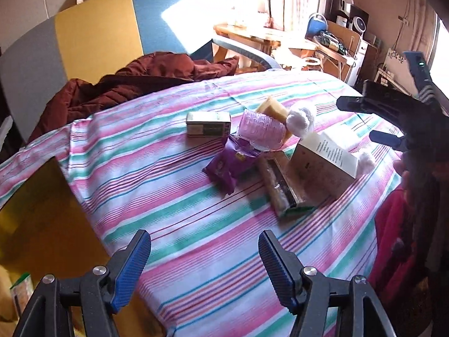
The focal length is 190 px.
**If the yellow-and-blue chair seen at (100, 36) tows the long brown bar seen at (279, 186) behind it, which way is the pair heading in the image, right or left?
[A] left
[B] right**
A

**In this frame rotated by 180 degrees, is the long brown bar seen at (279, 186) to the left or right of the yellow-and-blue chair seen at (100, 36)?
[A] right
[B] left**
B

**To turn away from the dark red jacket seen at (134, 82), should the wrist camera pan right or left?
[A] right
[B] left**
A

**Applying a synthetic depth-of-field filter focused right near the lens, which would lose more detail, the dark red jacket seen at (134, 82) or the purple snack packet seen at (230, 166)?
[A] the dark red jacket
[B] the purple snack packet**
A

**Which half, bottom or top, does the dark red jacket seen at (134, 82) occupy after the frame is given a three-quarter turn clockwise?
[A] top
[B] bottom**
B

